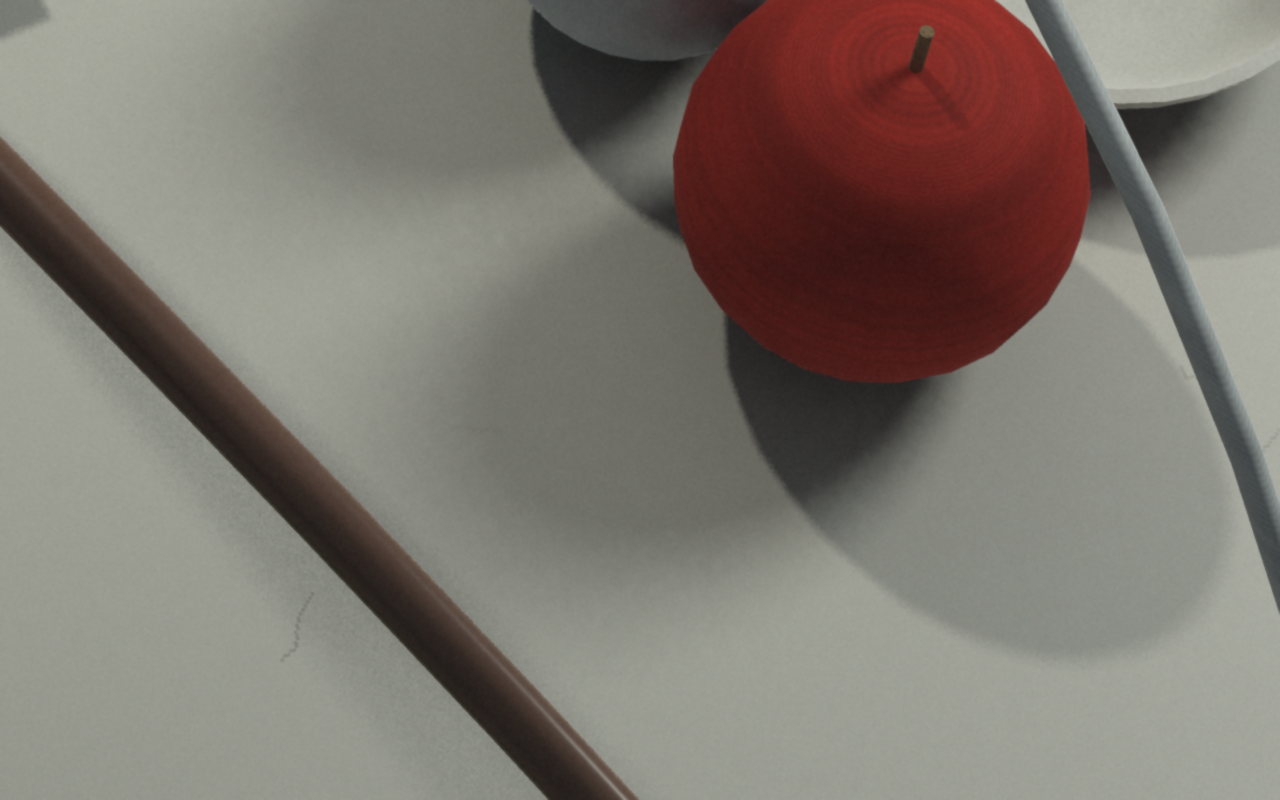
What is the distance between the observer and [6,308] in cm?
87.3

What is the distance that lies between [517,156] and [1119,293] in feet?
0.360

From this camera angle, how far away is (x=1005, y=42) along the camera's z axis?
854mm

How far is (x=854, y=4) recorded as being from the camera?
2.798 feet

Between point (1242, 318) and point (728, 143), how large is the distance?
0.113 meters

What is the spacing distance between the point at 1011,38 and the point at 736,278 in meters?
0.061

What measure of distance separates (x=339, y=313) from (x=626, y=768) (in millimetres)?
99

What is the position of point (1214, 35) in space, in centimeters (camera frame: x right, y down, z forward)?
(10.5, -6.7, 93.0)

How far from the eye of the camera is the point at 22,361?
0.868 m

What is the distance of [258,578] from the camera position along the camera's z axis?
853mm

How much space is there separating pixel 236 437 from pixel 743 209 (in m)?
0.238

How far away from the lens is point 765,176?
843mm

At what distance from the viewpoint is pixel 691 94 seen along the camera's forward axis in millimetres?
868

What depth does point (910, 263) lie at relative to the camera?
2.758ft

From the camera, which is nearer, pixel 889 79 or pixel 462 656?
pixel 462 656

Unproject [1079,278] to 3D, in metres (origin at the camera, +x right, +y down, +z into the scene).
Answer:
(0.078, -0.022, 0.906)

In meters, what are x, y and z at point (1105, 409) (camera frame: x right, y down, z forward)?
(0.082, 0.002, 0.893)

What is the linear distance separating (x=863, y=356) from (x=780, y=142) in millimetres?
40

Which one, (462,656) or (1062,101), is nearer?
(462,656)

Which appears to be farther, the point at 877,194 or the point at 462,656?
the point at 877,194

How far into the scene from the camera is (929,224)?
839 millimetres
